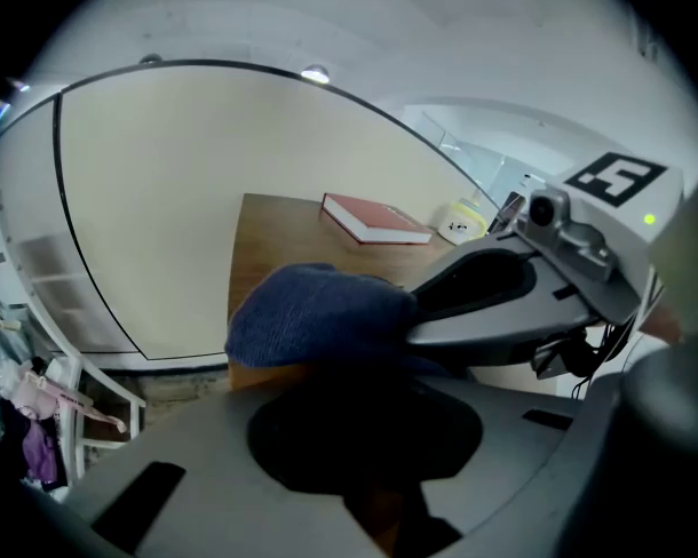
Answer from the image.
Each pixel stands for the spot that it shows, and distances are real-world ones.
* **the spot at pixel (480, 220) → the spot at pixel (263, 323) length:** 0.682 m.
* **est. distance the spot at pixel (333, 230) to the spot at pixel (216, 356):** 0.725 m.
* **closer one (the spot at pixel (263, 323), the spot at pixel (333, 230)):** The spot at pixel (263, 323).
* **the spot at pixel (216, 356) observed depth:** 0.587 m.
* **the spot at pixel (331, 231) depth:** 0.299 m.
